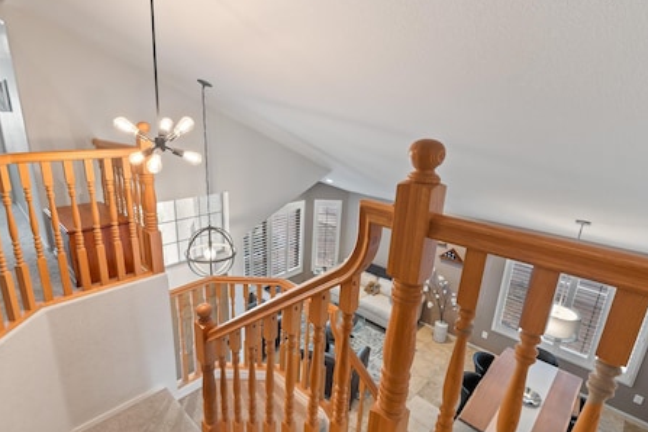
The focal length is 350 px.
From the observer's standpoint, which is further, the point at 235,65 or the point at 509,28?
the point at 235,65

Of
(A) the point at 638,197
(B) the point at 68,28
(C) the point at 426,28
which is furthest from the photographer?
(B) the point at 68,28

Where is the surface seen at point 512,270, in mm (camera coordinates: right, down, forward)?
(3132, 930, 6336)

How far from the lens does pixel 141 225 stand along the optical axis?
8.29 feet

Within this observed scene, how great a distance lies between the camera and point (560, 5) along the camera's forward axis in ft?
3.94

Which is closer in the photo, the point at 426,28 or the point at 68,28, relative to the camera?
the point at 426,28

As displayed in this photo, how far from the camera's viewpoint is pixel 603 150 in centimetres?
191

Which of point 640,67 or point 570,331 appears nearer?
point 640,67

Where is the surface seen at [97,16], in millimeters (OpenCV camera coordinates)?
(-1899, -1660, 2794)

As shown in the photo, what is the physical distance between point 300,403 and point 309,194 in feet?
18.8

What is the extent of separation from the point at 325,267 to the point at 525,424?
5.50 meters

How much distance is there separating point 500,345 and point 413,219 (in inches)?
267

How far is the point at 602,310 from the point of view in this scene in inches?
218

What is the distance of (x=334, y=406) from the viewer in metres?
1.29

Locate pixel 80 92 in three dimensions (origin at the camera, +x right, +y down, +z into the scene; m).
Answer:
(-2.61, -1.32, 3.53)

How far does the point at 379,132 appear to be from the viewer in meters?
2.95

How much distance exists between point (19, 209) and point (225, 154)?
2950 mm

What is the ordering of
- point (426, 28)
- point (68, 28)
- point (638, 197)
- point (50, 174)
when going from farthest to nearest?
point (68, 28)
point (638, 197)
point (50, 174)
point (426, 28)

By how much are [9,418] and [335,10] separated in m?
2.67

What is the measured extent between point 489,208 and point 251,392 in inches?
153

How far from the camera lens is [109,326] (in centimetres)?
235

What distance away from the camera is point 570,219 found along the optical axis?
3.73 m

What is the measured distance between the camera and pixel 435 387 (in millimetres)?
5555
